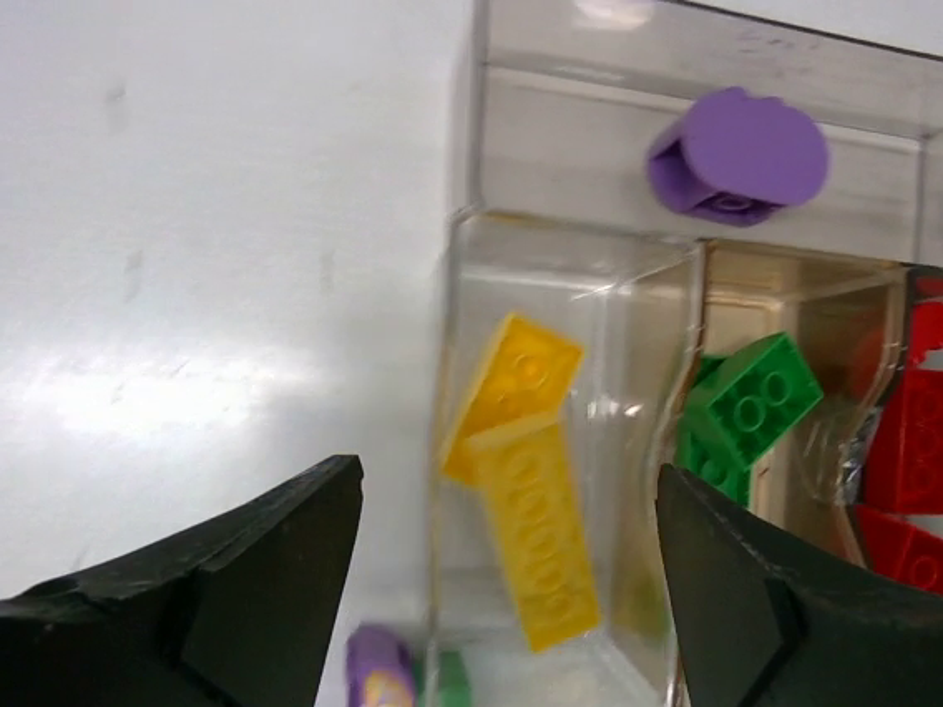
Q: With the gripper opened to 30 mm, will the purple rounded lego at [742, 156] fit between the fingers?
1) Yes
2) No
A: 2) No
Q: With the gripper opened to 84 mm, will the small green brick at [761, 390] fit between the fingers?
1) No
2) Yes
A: 2) Yes
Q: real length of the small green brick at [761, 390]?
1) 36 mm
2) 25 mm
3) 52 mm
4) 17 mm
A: 3) 52 mm
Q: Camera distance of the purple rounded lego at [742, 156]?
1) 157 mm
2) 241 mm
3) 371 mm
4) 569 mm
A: 2) 241 mm
